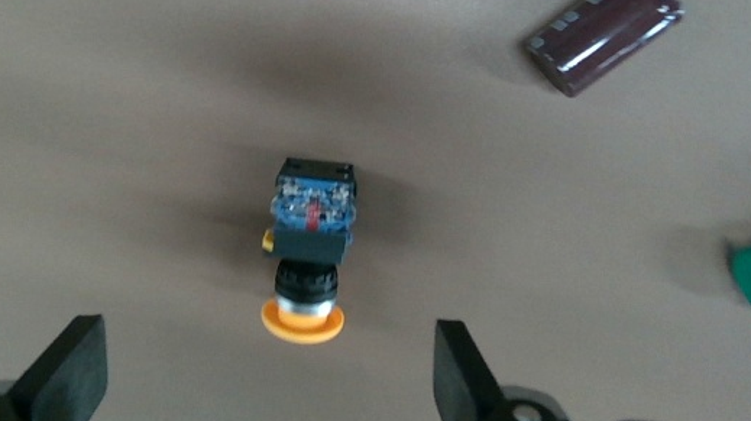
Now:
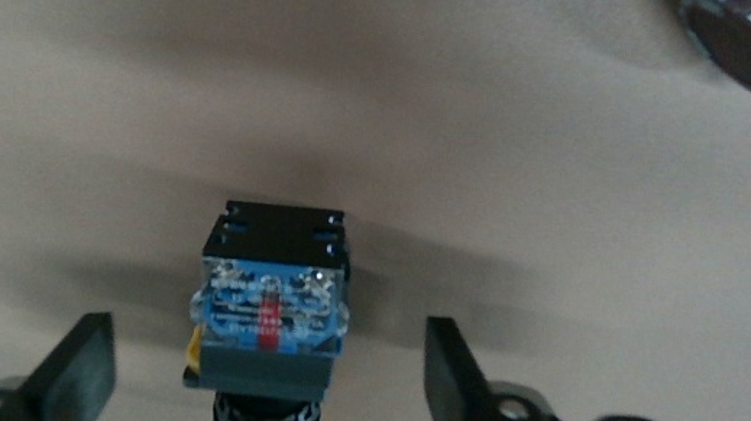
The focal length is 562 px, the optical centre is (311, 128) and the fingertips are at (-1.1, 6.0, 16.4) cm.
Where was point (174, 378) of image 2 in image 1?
[246, 272]
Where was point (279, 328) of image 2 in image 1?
[318, 218]
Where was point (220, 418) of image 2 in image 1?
[281, 280]
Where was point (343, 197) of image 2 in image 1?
[349, 156]
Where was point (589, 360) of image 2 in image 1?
[496, 259]
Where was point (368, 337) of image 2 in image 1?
[366, 243]
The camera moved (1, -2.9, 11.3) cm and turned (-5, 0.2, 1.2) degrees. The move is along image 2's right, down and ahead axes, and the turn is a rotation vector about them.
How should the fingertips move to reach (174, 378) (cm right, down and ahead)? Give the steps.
Same point in image 1: (246, 272)
Lens distortion: small
Without the rotation = (246, 272) rotated by (5, -0.2, -1.2) degrees = (248, 222)
Disparity in y = 222 − 378 = -156 px
Pixels from centre = 222 − 128 = 94 px
Depth = (focal length × move down − pixels from centre × move ahead) ÷ disparity = (562 × (-2.9) − 94 × 11.3) ÷ (-156) = (-1629.8 − 1062.2) ÷ (-156) = -2692 ÷ (-156) = 17.3 cm
Right of the camera = (x − centre x) × depth ÷ focal length = (174 − 311) × 17.3 ÷ 562 = -4.2 cm
Down from the camera = (y − centre y) × depth ÷ focal length = (378 − 128) × 17.3 ÷ 562 = 7.7 cm
From the fingertips = (right, down, depth) − fingertips = (-4.2, 7.7, 17.3) − (-1.1, 6.0, 16.4) = (-3.1, 1.7, 0.9) cm
Would closing now pinch that exact spot? maybe
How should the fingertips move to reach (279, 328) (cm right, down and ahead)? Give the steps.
Same point in image 1: (318, 218)
Lens distortion: small
Without the rotation = (318, 218) rotated by (5, -0.2, -1.2) degrees = (317, 168)
Disparity in y = 168 − 328 = -160 px
Pixels from centre = 168 − 128 = 40 px
Depth = (focal length × move down − pixels from centre × move ahead) ÷ disparity = (562 × (-2.9) − 40 × 11.3) ÷ (-160) = (-1629.8 − 452) ÷ (-160) = -2081.8 ÷ (-160) = 13.0 cm
Right of the camera = (x − centre x) × depth ÷ focal length = (279 − 311) × 13.0 ÷ 562 = -0.7 cm
Down from the camera = (y − centre y) × depth ÷ focal length = (328 − 128) × 13.0 ÷ 562 = 4.6 cm
From the fingertips = (right, down, depth) − fingertips = (-0.7, 4.6, 13.0) − (-1.1, 6.0, 16.4) = (0.4, -1.4, -3.4) cm
Would closing now pinch that exact spot? maybe
